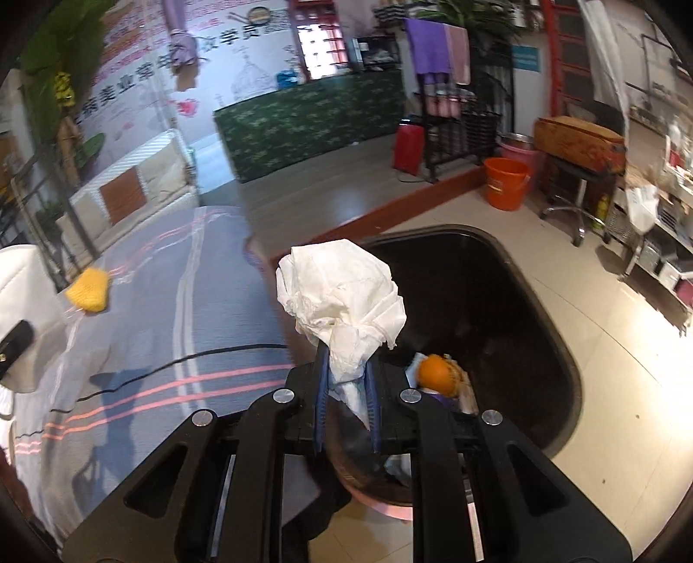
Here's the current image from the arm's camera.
As seen in the photo, which lies farther from the camera: pixel [232, 73] or pixel [136, 355]? Return JSON.
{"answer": "pixel [232, 73]"}

From the camera, how far is pixel [275, 171] in feet? Return JSON.
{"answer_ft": 7.2}

Estimate, in the real 3D scene, the distance from pixel [319, 319] to pixel [136, 355]. Give it in feet. Return JSON.
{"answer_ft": 0.7}

What's the as-the-crow-flies distance from pixel [265, 183] to pixel [417, 124] in feet? Return JSON.
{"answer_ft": 4.2}

Could you estimate how far pixel [173, 250] is from the camera in feet? Return JSON.
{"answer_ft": 1.2}

How far away does pixel [265, 183] sit from the point where this was shot in feet? Return JSON.
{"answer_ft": 6.7}

